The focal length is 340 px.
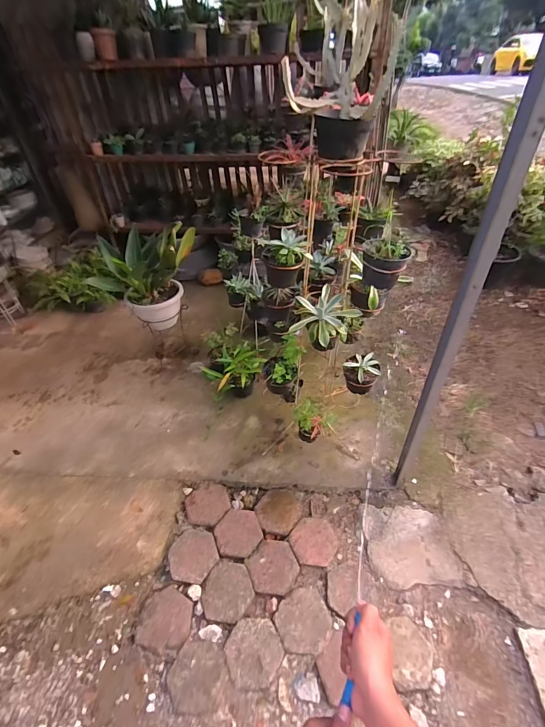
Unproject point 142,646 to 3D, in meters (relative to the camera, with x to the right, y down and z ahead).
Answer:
(-0.453, 0.987, 1.192)

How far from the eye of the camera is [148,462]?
1726 millimetres

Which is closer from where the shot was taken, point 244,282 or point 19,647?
point 19,647

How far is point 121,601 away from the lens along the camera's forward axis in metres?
1.305

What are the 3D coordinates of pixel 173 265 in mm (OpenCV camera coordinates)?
(-540, -535, 1867)

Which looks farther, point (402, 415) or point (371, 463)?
point (402, 415)

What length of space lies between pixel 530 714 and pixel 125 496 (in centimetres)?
166.3

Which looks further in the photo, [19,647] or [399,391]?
[399,391]

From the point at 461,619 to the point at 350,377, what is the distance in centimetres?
96.9

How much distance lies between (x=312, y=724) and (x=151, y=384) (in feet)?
6.448

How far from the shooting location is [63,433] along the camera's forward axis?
187.7 centimetres

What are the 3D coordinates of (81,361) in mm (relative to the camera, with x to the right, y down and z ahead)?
(-1326, -17, 2374)

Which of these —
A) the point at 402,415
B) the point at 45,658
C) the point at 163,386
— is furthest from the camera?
the point at 163,386

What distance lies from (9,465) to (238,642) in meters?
1.423

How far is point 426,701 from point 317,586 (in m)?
0.452

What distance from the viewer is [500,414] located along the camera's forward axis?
2.000 meters

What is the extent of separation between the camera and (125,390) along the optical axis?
215.9cm

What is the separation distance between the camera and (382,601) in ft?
4.272

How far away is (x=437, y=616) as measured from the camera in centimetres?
125.9

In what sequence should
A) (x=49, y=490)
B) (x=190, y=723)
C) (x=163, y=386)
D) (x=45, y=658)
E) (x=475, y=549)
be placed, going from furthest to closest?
(x=163, y=386) → (x=49, y=490) → (x=475, y=549) → (x=45, y=658) → (x=190, y=723)

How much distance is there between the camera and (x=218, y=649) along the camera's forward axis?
3.872ft

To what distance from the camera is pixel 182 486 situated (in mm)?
1632

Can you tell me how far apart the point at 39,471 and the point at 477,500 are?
2115mm
